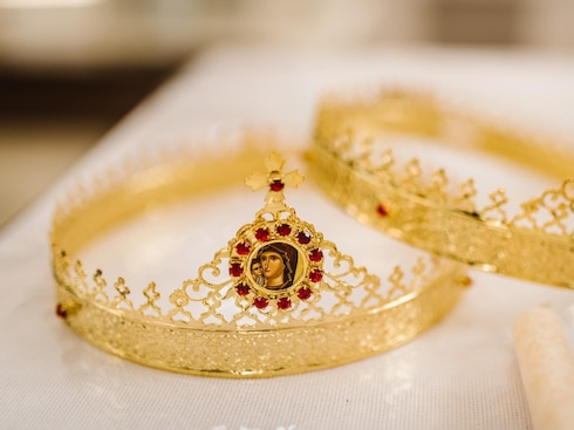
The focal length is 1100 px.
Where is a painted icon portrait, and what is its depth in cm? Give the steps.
Pixel: (277, 266)
Edge pixels: (250, 272), (301, 260)
Size in the image = sqrt((301 - 250)^2 + (272 - 260)^2) = 52 px
Actual size: about 2.2 cm
Depth = focal length * actual size / size in the image = 1100 * 2.2 / 52 = 46.5 cm
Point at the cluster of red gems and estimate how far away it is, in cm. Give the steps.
Pixel: (266, 237)
Edge pixels: (230, 274), (322, 257)
Size in the image = sqrt((322 - 230)^2 + (274 - 257)^2) = 94 px
Actual size: about 3.9 cm
Depth = focal length * actual size / size in the image = 1100 * 3.9 / 94 = 45.6 cm
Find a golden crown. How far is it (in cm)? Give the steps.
Pixel: (240, 282)
Edge pixels: (54, 247), (444, 314)
Size in the image = sqrt((444 - 54)^2 + (314 - 247)^2) = 396 px
Actual size: about 16.8 cm
Depth = focal length * actual size / size in the image = 1100 * 16.8 / 396 = 46.7 cm
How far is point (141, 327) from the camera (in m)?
0.46
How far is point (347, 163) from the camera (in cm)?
53.4
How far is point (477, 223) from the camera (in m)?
0.49
